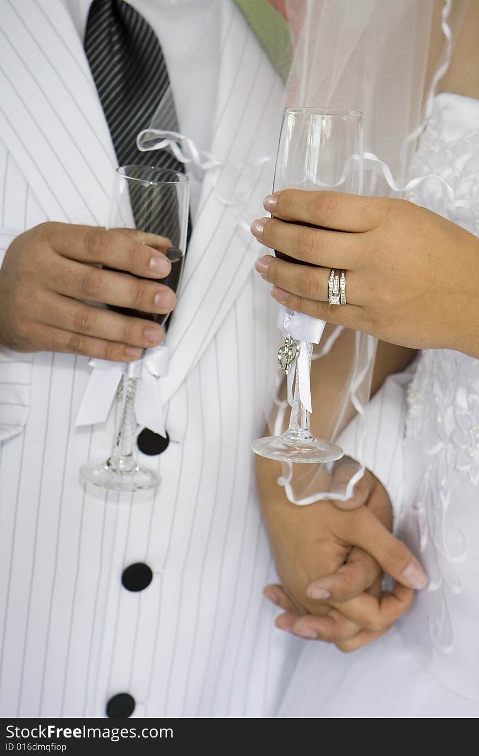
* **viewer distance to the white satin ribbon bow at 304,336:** 0.745 m.
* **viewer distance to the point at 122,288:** 0.787 m.
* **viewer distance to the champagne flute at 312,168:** 0.707 m.
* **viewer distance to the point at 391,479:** 0.948 m.
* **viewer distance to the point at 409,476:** 0.948 m.
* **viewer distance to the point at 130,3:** 0.906 m.
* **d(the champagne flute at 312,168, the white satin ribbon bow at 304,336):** 0.111 m.
